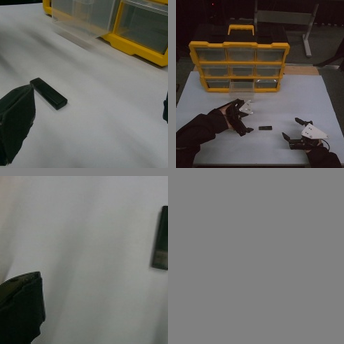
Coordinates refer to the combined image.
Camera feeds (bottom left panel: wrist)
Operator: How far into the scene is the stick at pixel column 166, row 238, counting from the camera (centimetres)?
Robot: 18.1 centimetres.
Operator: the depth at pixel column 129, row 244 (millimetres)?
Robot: 198 millimetres.
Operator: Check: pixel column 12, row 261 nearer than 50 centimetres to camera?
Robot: Yep.
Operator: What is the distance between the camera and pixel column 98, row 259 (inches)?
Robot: 7.9 inches.
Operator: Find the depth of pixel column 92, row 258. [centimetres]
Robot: 20.3 centimetres.
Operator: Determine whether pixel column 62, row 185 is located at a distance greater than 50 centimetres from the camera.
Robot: Nope.
